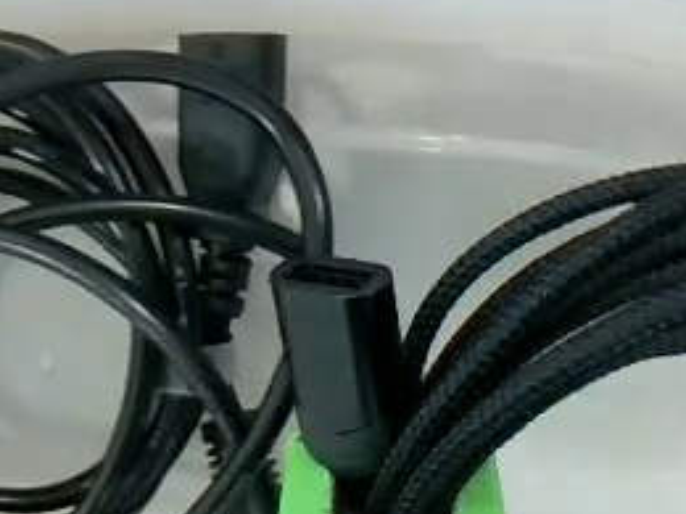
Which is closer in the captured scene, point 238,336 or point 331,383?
point 331,383

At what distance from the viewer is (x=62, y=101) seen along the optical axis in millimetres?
188

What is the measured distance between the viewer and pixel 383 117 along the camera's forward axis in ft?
0.70

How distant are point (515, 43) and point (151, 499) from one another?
136mm

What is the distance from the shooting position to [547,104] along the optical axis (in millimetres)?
207

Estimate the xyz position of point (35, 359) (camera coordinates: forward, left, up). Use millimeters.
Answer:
(238, 80, -26)

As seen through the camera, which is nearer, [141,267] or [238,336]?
[141,267]

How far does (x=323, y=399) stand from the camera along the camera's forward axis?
0.13 m

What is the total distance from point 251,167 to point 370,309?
0.258 ft

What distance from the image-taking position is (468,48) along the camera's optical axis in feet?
0.67

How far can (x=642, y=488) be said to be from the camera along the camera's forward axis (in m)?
0.23

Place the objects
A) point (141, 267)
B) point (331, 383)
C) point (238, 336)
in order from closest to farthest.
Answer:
1. point (331, 383)
2. point (141, 267)
3. point (238, 336)

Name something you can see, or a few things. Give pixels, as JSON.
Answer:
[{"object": "smooth black power cable coil", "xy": [3, 317]}]

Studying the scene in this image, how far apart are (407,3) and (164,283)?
79 millimetres

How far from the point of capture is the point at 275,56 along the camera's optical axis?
193 mm

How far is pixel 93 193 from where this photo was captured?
7.53 inches

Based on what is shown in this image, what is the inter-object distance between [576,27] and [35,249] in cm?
12.2

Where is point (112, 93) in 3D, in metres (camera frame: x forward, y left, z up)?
(0.198, 0.049, 0.035)
